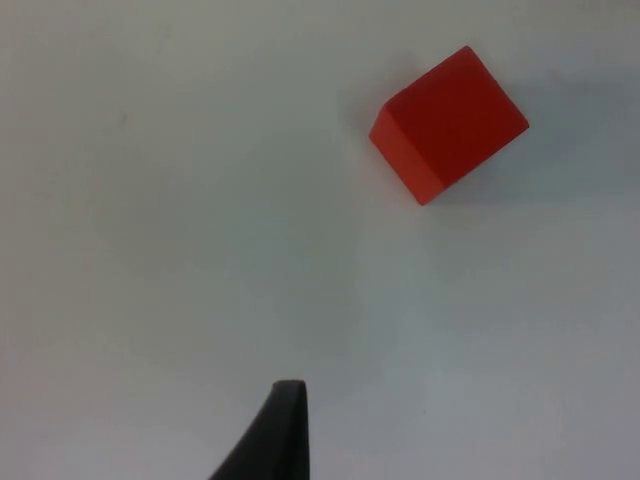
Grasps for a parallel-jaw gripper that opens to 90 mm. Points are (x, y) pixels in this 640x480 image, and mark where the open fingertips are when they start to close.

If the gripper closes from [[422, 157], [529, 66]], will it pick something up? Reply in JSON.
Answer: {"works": false, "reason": "finger_hits_object"}

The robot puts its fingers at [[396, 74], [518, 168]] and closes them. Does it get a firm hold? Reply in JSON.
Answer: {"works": true}

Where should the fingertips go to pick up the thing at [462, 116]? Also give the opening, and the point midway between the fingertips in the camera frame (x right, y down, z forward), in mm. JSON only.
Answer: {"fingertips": [[400, 77], [481, 193]], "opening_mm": 72, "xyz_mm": [59, -59, 312]}

